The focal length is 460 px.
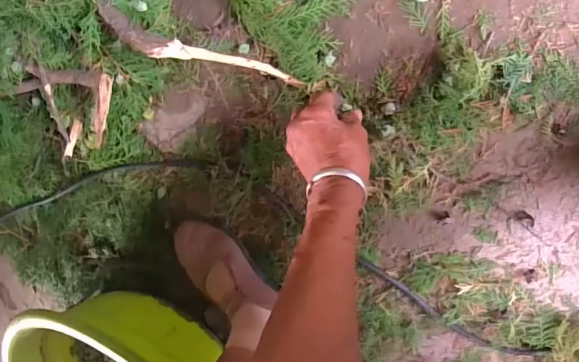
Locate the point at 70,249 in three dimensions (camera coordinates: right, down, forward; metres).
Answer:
(-0.380, 0.099, 0.710)

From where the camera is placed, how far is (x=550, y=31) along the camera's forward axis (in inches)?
15.66

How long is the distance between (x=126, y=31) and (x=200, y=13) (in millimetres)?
106

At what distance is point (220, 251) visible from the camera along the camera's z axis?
571 mm

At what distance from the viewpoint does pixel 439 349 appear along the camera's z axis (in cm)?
55.2

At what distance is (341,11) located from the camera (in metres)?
0.466

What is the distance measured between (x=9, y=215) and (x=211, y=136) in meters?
0.423

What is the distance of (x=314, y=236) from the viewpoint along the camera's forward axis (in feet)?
1.182

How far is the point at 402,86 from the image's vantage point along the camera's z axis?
46.9 cm

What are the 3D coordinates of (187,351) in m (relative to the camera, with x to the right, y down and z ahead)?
(-0.144, 0.215, 0.566)

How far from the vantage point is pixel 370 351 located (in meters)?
0.584

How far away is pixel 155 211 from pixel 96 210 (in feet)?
0.352

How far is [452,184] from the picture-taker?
48.2 centimetres

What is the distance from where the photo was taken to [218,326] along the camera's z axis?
2.165 ft

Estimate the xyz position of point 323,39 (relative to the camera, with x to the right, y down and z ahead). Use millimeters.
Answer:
(31, -151, 474)
